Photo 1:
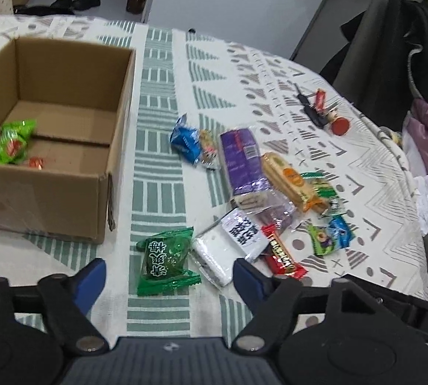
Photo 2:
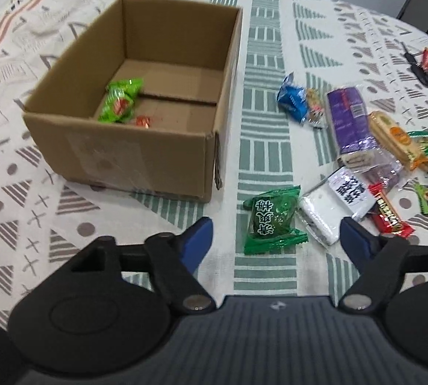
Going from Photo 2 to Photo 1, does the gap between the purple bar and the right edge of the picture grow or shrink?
Grow.
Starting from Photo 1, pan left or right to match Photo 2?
Left.
